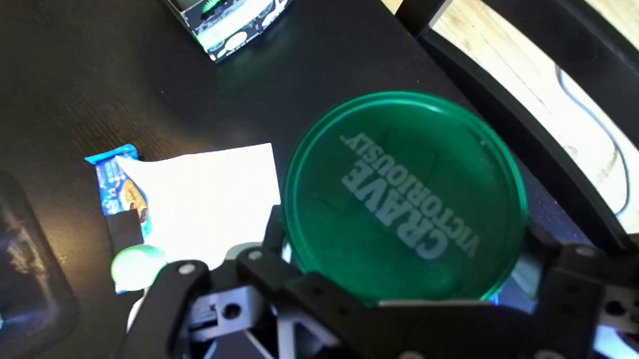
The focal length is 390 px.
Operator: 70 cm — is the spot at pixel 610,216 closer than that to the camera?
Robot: yep
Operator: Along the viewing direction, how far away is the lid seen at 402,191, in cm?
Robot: Maybe 14.3 cm.
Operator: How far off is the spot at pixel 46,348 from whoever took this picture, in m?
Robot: I'd say 0.378 m.
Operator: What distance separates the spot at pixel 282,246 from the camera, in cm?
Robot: I'd say 13.5 cm.
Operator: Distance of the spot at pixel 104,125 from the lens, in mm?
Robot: Close to 397 mm.
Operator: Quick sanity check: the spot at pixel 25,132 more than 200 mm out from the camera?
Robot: yep
